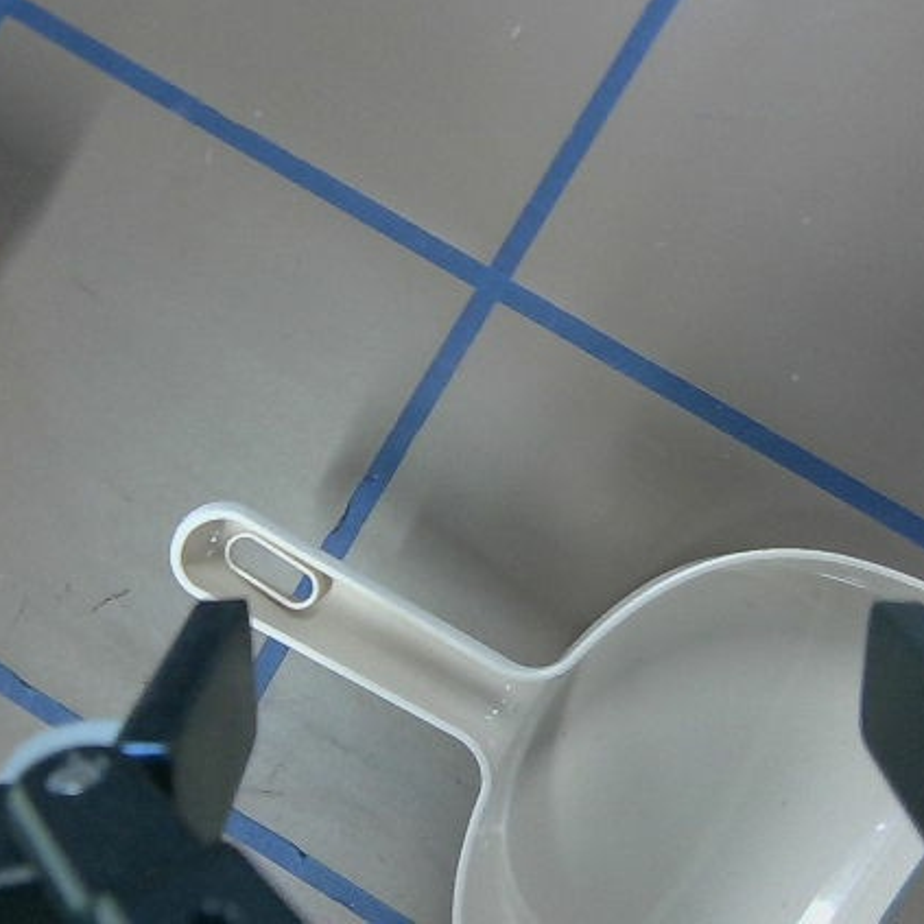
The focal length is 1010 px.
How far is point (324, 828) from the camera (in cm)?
39.2
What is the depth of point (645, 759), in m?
0.388
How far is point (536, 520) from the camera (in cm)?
39.9
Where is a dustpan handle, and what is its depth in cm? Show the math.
Pixel: (352, 628)
Edge pixels: (177, 529), (509, 717)
Size in the image = sqrt((509 - 177)**2 + (717 - 529)**2) = 382 px
Physical size ~ 14.9 cm
Depth = focal length * physical size / size in the image = 1010 * 14.9 / 382 = 39.4 cm
